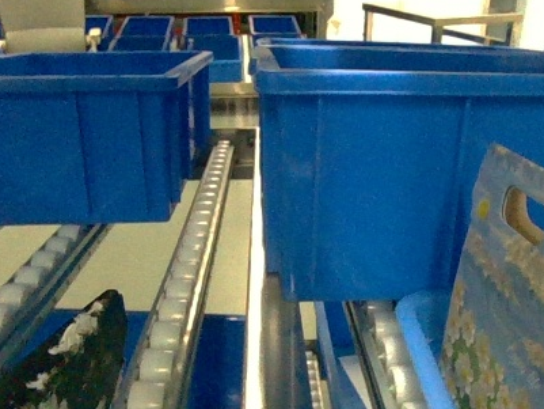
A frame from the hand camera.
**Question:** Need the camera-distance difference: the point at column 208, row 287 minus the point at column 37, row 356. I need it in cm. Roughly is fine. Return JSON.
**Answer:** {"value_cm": 46}

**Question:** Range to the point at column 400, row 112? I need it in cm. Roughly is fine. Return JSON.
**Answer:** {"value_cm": 36}

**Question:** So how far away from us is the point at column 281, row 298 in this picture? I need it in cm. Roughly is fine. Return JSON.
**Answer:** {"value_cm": 42}

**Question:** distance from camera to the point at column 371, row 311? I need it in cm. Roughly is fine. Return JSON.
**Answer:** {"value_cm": 45}

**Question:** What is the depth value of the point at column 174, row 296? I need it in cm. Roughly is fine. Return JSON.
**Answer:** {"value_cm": 49}

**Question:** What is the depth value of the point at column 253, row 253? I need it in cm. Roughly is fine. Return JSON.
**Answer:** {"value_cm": 51}

